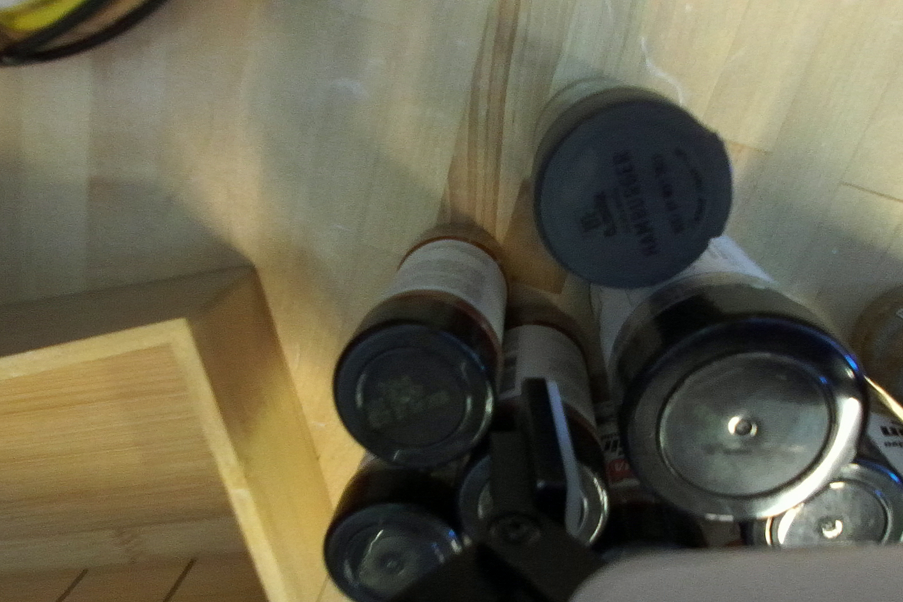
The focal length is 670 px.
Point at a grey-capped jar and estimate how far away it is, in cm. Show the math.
Pixel: (635, 192)
Endpoints: (563, 266), (699, 123)
Size in the image = sqrt((699 - 563)^2 + (266 - 123)^2) = 197 px
Actual size ≈ 4.1 cm
Depth = focal length * actual size / size in the image = 670 * 4.1 / 197 = 13.9 cm
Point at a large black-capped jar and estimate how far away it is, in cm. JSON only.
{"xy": [743, 416], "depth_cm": 14.8}
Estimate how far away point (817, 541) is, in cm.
18.2
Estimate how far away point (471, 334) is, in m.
0.178
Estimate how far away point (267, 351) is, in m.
0.282
